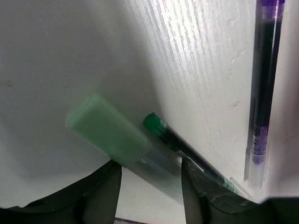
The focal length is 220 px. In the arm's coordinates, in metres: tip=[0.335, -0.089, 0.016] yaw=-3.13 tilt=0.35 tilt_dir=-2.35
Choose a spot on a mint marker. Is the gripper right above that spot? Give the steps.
Mint marker: pixel (108, 133)
Where the gripper would land: (150, 162)
Error right in the image ≈ -0.024 m
Error up in the image ≈ 0.031 m
Image right, in the arm's axes = (cos(yaw), sin(yaw)) = (cos(-3.13), sin(-3.13)) = (-1.000, -0.012)
Image up, in the arm's axes = (-sin(yaw), cos(yaw)) = (0.012, -1.000)
Move = error right · image right + error up · image up = -0.024 · (-1.000, -0.012) + 0.031 · (0.012, -1.000) = (0.024, -0.031) m
Target = tip + move = (0.335, -0.089) + (0.024, -0.031) = (0.359, -0.120) m
Distance to move = √(0.024² + (-0.031)²) = 0.039 m
Lined up (within 0.02 m)? 0.039 ≥ 0.02, so no
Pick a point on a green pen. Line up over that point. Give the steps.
Green pen: pixel (179, 148)
Where the gripper would land: (150, 162)
Error right in the image ≈ 0.021 m
Error up in the image ≈ 0.008 m
Image right, in the arm's axes = (cos(yaw), sin(yaw)) = (cos(-3.13), sin(-3.13)) = (-1.000, -0.012)
Image up, in the arm's axes = (-sin(yaw), cos(yaw)) = (0.012, -1.000)
Move = error right · image right + error up · image up = 0.021 · (-1.000, -0.012) + 0.008 · (0.012, -1.000) = (-0.021, -0.008) m
Target = tip + move = (0.335, -0.089) + (-0.021, -0.008) = (0.314, -0.097) m
Distance to move = √((-0.021)² + (-0.008)²) = 0.022 m
Lined up before the move (within 0.02 m)? 0.022 ≥ 0.02, so no
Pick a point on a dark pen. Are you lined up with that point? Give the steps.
Dark pen: pixel (262, 96)
Where the gripper would land: (150, 162)
Error right in the image ≈ 0.070 m
Error up in the image ≈ 0.043 m
Image right, in the arm's axes = (cos(yaw), sin(yaw)) = (cos(-3.13), sin(-3.13)) = (-1.000, -0.012)
Image up, in the arm's axes = (-sin(yaw), cos(yaw)) = (0.012, -1.000)
Move = error right · image right + error up · image up = 0.070 · (-1.000, -0.012) + 0.043 · (0.012, -1.000) = (-0.069, -0.044) m
Target = tip + move = (0.335, -0.089) + (-0.069, -0.044) = (0.266, -0.133) m
Distance to move = √((-0.069)² + (-0.044)²) = 0.082 m
Lined up (within 0.02 m)? 0.082 ≥ 0.02, so no
